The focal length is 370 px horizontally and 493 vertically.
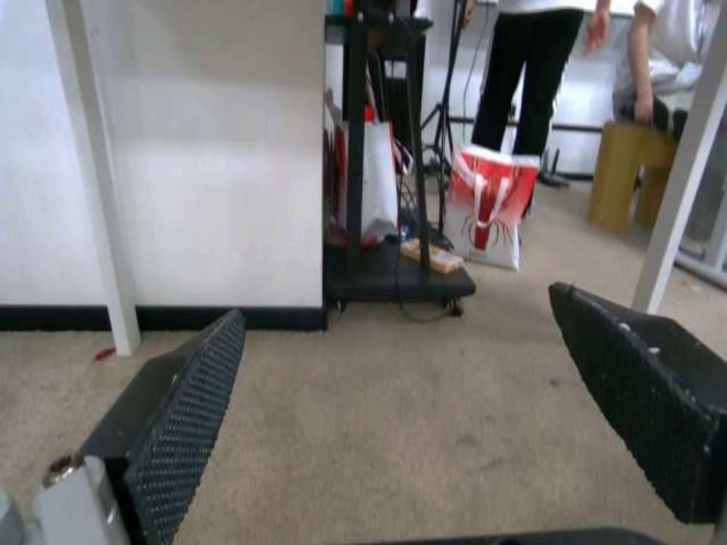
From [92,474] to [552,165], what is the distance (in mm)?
3327

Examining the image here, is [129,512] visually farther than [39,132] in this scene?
No

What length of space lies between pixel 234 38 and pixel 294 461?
60.1 cm

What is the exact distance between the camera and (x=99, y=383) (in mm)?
712

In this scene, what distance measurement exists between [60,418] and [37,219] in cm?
34.7

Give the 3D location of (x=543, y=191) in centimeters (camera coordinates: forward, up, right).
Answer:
(252.7, 45.2, 120.2)

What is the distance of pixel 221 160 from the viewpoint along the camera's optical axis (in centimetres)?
77.2

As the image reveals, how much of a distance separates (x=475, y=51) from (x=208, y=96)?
2.419m

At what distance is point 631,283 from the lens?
1.308 m

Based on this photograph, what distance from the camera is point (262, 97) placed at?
29.37 inches

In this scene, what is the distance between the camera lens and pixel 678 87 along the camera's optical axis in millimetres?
1568

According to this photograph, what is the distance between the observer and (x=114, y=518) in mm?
61

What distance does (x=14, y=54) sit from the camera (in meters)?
0.680

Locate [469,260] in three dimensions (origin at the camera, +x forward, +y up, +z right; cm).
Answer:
(135.5, 5.2, 37.4)

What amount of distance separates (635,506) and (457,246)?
87.0cm

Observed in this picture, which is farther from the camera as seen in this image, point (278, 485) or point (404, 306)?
point (404, 306)

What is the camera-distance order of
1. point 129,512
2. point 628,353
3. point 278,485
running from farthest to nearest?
point 278,485 → point 628,353 → point 129,512

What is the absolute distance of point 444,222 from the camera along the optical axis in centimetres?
136.7

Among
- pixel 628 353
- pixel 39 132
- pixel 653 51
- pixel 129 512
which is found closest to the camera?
pixel 129 512

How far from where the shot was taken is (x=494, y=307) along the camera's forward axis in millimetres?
1079

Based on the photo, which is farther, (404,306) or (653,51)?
(653,51)

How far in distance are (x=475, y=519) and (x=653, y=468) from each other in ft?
1.683

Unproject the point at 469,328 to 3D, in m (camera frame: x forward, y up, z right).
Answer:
(0.971, -0.097, 0.268)
